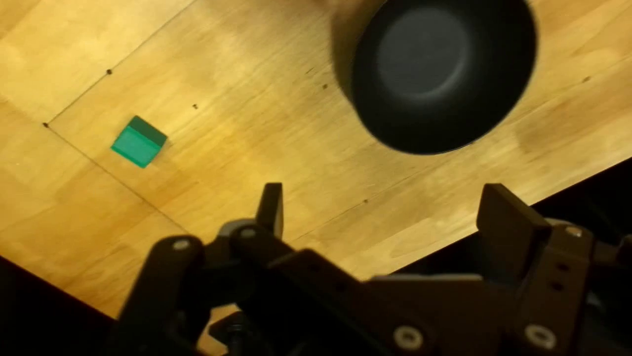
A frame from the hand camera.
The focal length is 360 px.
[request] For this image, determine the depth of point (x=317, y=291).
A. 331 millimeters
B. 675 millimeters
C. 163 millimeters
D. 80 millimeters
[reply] D.
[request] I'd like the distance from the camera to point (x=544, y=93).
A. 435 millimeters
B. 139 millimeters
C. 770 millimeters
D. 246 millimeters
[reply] A.
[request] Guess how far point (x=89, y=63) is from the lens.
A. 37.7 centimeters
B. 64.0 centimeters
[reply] A.
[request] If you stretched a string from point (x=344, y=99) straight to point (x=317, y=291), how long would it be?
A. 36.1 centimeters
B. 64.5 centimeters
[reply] A.
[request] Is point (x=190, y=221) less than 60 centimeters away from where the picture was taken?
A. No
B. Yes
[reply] B.
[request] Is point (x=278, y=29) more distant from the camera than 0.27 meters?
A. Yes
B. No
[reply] A.
